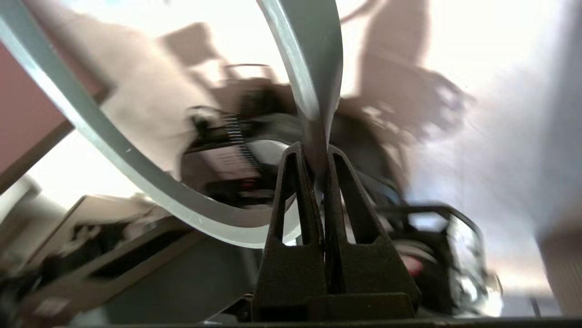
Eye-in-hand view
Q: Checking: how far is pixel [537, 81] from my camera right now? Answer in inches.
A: roughly 22.8 inches
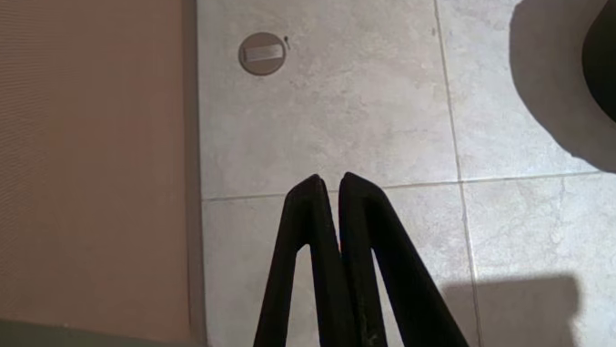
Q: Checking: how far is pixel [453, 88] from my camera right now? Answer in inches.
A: roughly 28.8 inches
